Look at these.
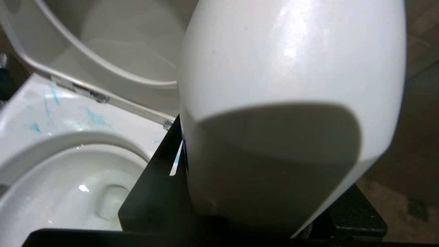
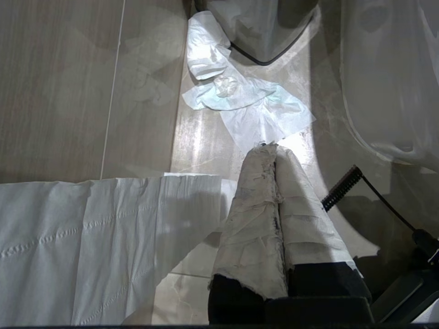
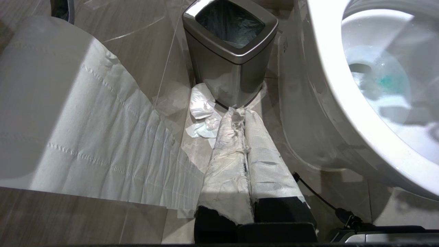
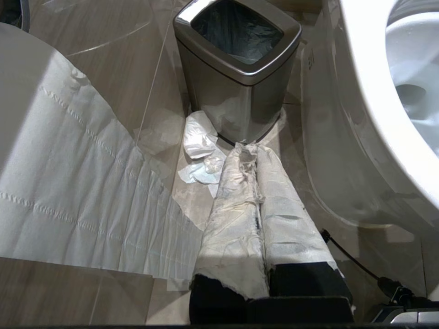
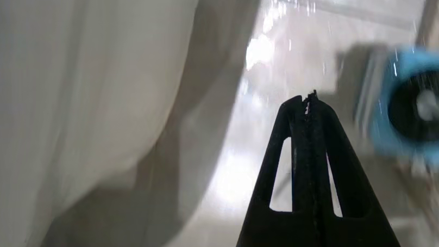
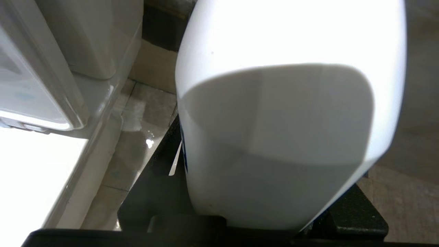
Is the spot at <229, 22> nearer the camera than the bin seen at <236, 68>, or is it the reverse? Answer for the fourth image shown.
The bin seen at <236, 68> is nearer.

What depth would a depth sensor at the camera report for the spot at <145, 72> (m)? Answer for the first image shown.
About 0.333 metres.

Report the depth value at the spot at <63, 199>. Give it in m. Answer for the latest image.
The spot at <63, 199> sits about 0.294 metres away.

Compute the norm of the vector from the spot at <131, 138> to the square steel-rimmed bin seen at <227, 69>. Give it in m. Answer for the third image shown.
Somewhere around 0.413 metres.

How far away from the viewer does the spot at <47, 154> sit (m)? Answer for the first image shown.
Somewhere near 0.390 metres.

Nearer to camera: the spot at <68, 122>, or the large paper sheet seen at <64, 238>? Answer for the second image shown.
The large paper sheet seen at <64, 238> is closer.

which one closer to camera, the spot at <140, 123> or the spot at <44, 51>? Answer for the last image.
That would be the spot at <44, 51>.

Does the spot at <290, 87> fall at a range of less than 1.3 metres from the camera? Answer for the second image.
Yes

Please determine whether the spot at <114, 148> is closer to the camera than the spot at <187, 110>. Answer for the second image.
Yes

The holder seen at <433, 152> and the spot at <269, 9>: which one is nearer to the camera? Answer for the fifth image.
The holder seen at <433, 152> is closer.

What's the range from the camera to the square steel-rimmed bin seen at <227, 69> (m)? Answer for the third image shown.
About 0.570 metres from the camera.

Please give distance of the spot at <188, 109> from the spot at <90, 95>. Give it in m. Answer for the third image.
Close to 0.636 metres.

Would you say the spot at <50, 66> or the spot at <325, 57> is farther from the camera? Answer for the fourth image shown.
Looks like the spot at <325, 57>.

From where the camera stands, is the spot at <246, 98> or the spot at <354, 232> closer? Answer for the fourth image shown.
The spot at <246, 98>.

